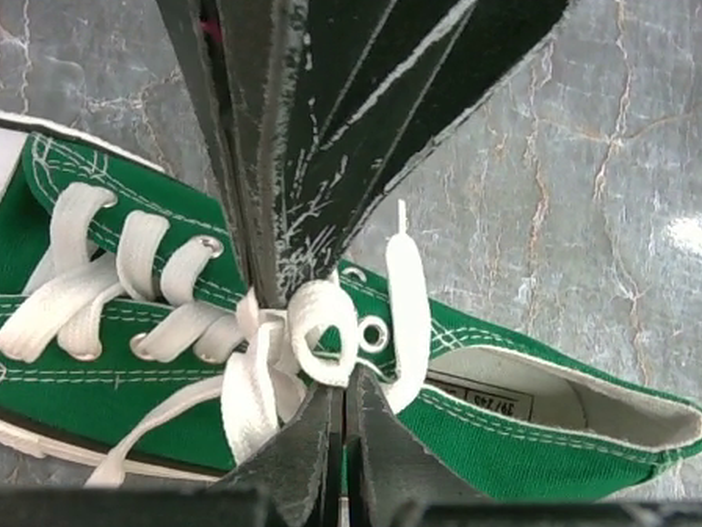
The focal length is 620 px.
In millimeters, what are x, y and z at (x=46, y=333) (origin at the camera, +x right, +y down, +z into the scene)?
(-76, 17, 151)

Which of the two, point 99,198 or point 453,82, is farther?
point 99,198

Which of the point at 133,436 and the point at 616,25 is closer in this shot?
the point at 133,436

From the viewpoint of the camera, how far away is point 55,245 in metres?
0.160

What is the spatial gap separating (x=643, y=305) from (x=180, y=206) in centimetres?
19.1

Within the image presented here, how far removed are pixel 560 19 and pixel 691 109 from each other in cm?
21.9

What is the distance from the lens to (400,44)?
0.315 ft

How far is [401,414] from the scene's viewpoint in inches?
6.92

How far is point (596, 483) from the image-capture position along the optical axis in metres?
0.172

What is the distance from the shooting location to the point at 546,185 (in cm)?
25.9

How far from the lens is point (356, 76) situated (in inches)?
3.76

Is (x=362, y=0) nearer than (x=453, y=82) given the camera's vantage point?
Yes

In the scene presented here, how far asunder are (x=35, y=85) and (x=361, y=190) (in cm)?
15.9

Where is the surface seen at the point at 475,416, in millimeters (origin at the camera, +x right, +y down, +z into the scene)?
(36, 44, 176)

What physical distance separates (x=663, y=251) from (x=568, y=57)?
96mm

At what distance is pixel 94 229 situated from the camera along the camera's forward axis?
0.160m

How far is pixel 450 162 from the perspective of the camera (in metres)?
0.251
